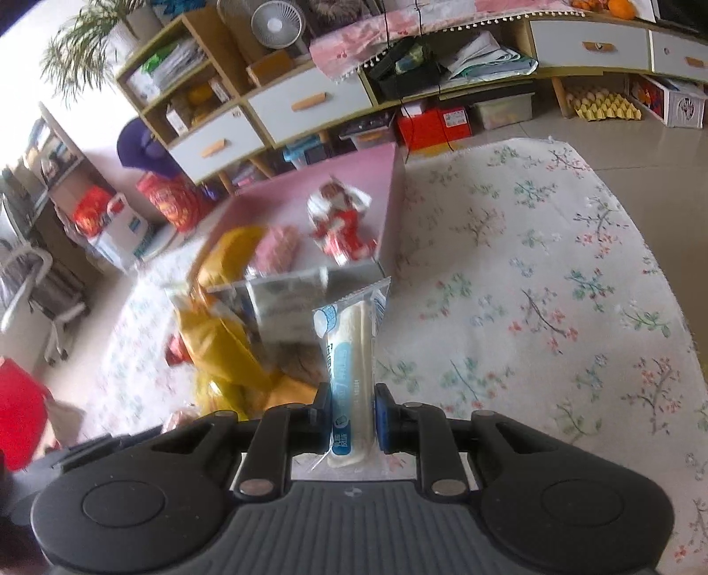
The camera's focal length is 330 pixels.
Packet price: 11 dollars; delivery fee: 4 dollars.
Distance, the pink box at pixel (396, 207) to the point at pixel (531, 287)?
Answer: around 0.151m
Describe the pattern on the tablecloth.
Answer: The tablecloth is white with scattered sprigs of green leaves and small reddish flowers.
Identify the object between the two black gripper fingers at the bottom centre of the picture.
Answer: It is a clear plastic packet with blue printing and a pale, long item inside.
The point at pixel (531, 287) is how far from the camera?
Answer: around 0.232m
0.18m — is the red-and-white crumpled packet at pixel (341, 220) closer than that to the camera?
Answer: no
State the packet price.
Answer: The packet price is 11 dollars.
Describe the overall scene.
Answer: A black gripper is working over a table covered with a floral cloth, where a pink-lined open box and several colourful packets sit. Behind the table is a cluttered room with white-fronted drawers, a small fan, a plant and various containers on the floor.
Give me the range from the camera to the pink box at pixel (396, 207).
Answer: around 0.311m
